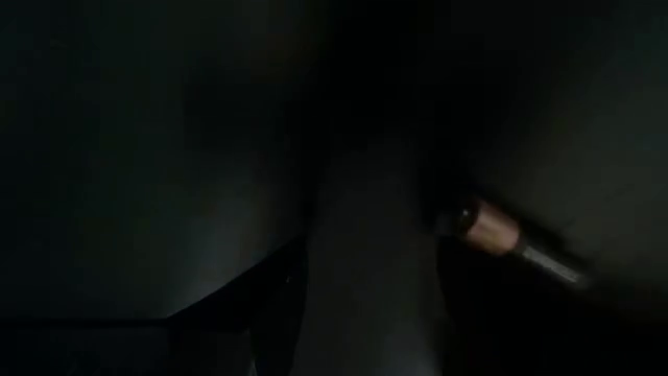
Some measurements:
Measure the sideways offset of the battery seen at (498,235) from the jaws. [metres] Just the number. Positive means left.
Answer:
-0.041
